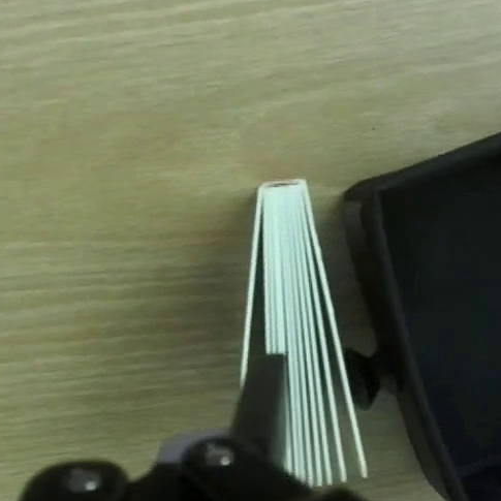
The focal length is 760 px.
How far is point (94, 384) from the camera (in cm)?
30.6
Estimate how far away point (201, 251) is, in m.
0.30
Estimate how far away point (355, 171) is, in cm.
30.8
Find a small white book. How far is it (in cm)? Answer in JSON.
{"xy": [288, 295], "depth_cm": 21.2}
